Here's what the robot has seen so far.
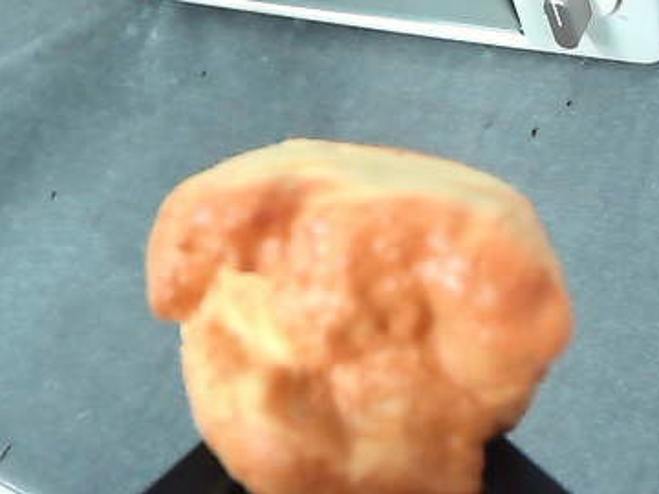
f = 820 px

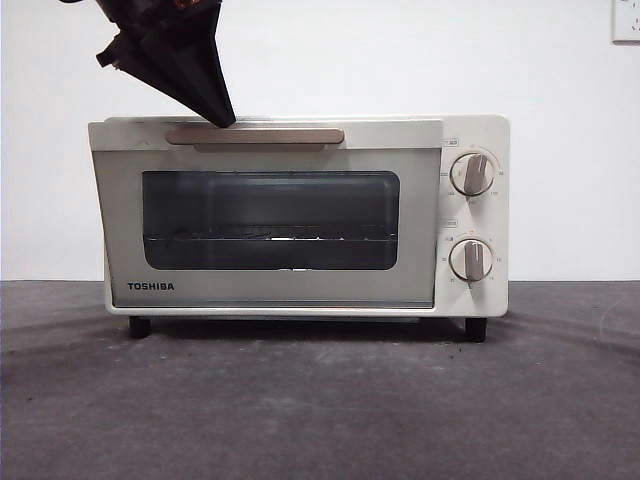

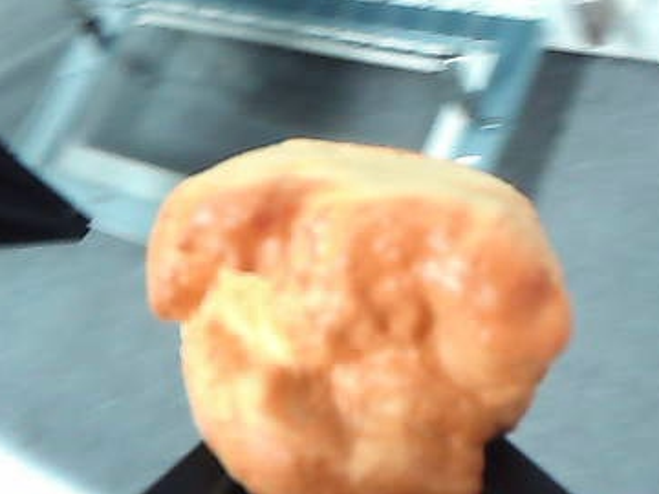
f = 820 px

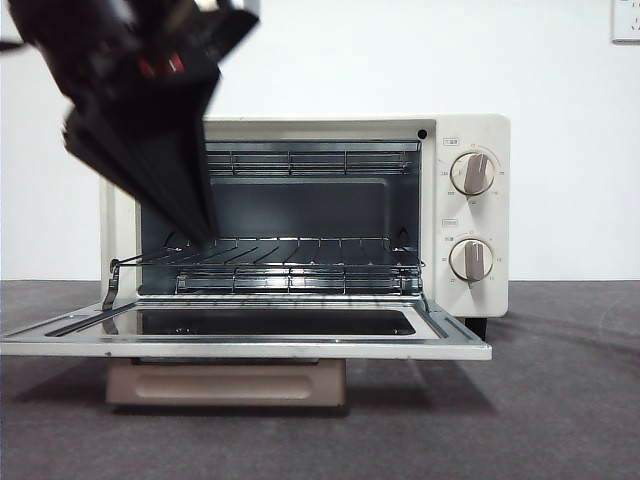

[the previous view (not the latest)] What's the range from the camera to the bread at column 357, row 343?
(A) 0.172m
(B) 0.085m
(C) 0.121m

B

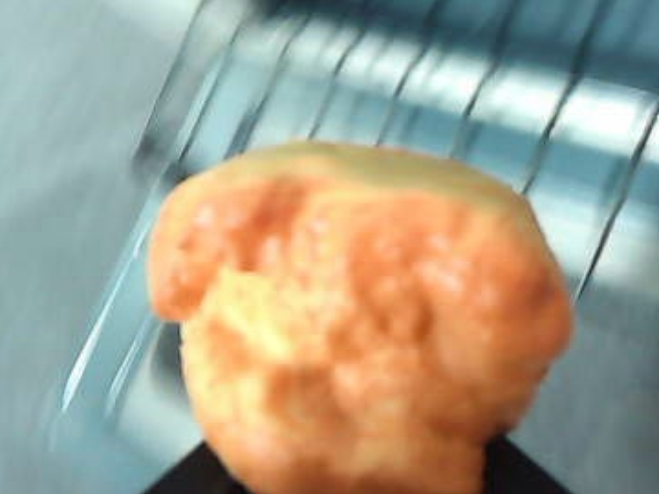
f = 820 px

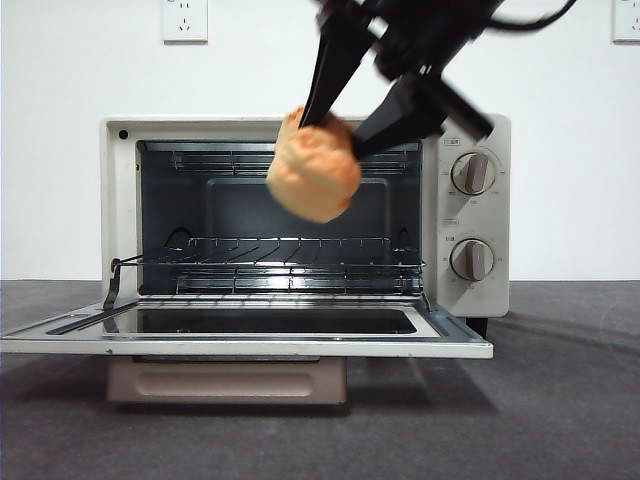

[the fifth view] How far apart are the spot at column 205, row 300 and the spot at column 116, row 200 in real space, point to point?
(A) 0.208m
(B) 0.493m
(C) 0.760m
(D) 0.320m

D

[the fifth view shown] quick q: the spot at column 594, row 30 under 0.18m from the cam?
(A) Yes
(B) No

B

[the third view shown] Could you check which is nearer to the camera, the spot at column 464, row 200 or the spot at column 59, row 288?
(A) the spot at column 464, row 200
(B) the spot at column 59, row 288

A

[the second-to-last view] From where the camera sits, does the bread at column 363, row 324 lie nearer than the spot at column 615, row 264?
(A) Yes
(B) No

A

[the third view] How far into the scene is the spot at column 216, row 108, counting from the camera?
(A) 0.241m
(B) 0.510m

B

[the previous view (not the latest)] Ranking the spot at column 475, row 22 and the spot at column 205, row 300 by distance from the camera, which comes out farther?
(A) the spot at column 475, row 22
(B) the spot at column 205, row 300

A

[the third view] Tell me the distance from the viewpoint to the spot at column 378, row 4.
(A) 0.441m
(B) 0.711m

A

